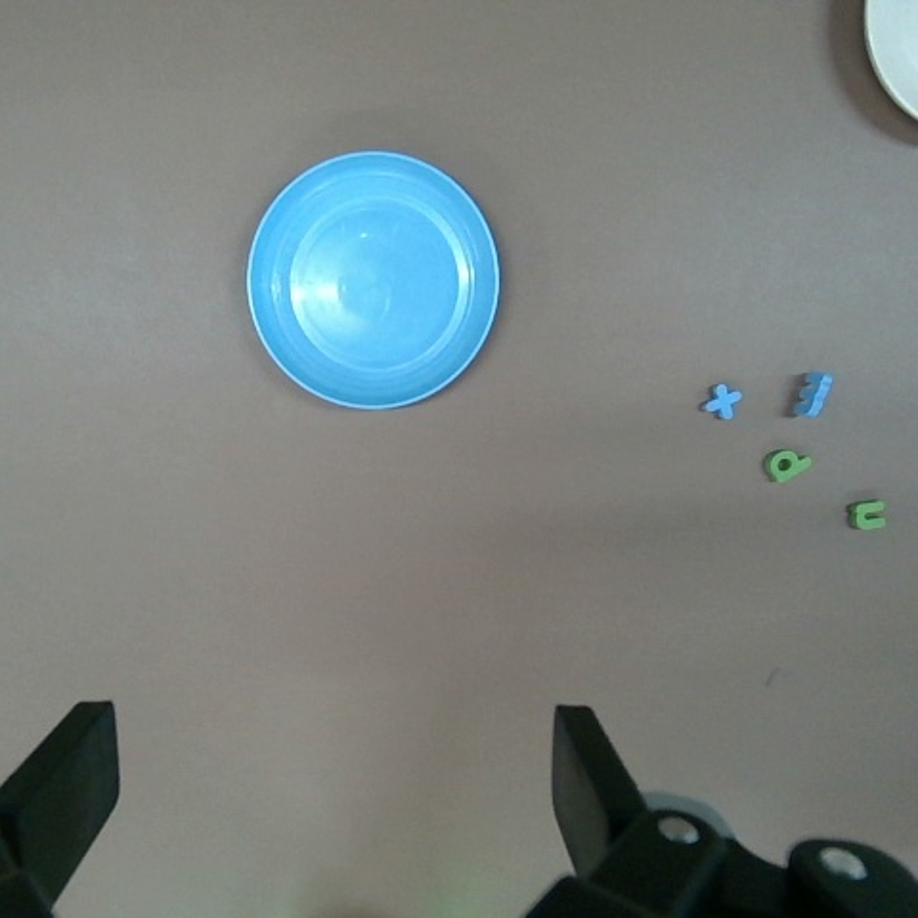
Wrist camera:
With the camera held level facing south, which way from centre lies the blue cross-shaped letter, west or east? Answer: West
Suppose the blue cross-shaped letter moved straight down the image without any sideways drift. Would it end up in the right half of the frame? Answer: Yes
